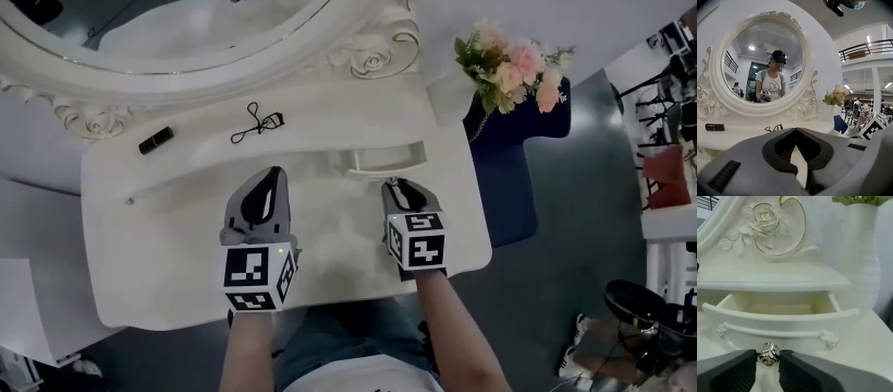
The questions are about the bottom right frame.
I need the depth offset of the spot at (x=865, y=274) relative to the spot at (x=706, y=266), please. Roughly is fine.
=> -67 mm
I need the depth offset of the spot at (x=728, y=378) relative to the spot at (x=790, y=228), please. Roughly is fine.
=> -161 mm
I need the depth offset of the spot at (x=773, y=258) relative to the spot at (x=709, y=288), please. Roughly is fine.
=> 110 mm
